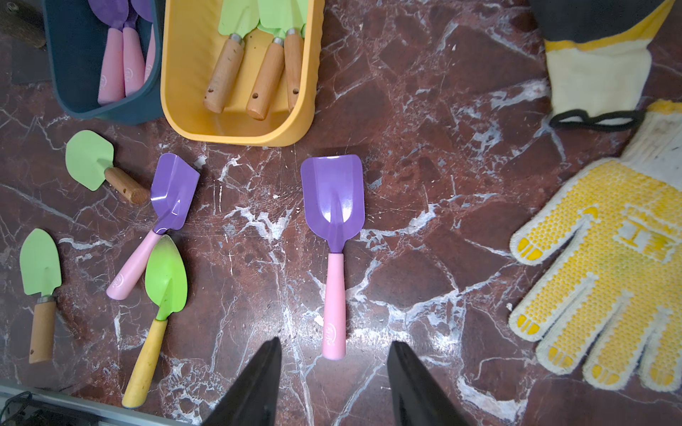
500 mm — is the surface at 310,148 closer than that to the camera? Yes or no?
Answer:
yes
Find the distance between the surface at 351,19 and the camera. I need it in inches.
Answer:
From the lens, the surface at 351,19 is about 10.7 in away.
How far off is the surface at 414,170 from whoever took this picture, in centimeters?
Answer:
In this image, the depth of the surface at 414,170 is roughly 26.0 cm.
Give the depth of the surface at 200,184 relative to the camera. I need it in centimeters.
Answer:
The range from the camera to the surface at 200,184 is 32.4 cm.
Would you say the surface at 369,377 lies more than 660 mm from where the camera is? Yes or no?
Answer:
no
